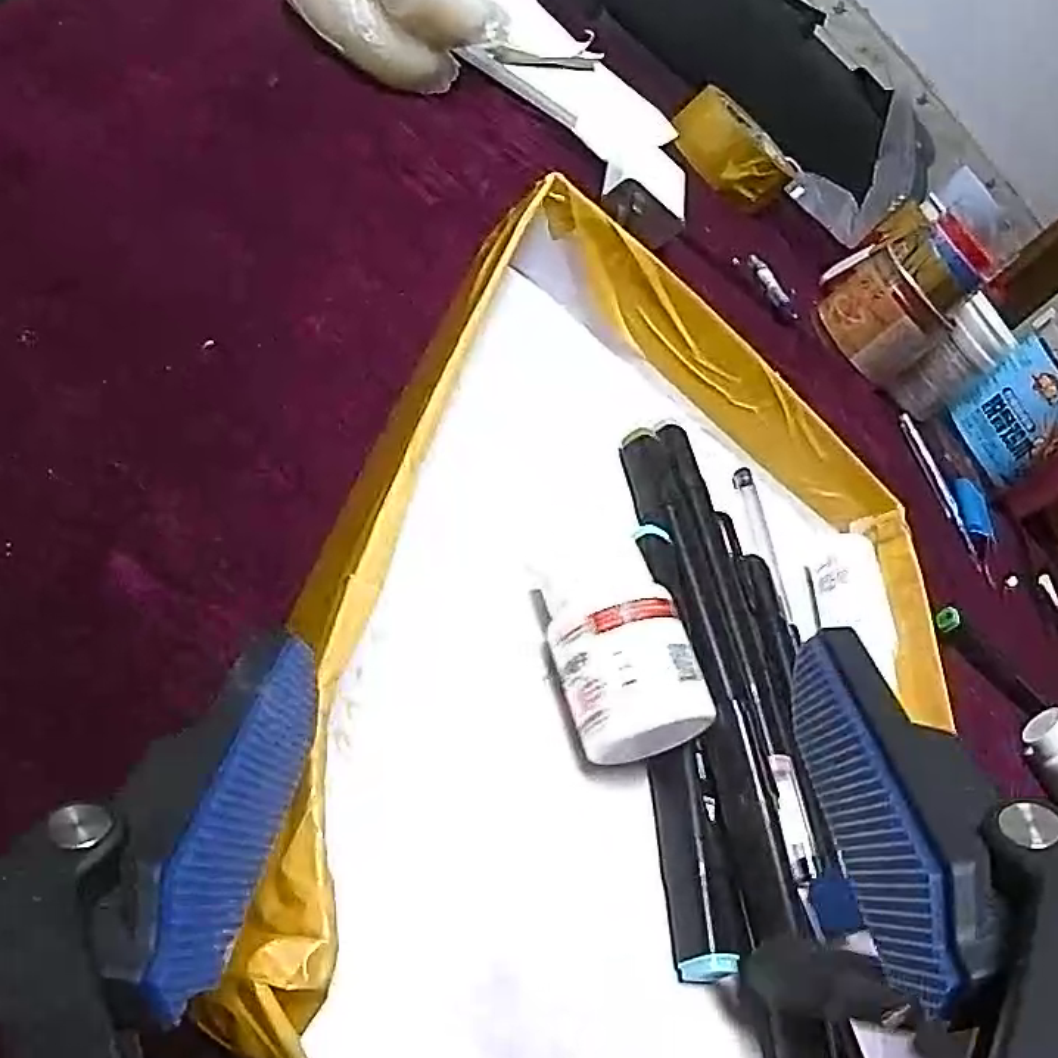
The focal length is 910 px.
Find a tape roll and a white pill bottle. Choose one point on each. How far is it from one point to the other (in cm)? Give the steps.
Tape roll: pixel (733, 146), depth ~ 68.6 cm
White pill bottle: pixel (625, 677), depth ~ 20.9 cm
Difference in the image plane ~ 29.9 cm
Depth difference = 68.6 - 20.9 = 47.7 cm
Distance = sqrt(difference in the image plane**2 + depth difference**2) = sqrt(29.9**2 + 47.7**2) = 56.3 cm
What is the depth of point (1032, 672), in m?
0.559
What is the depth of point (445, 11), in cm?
38.5
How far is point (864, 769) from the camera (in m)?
0.089
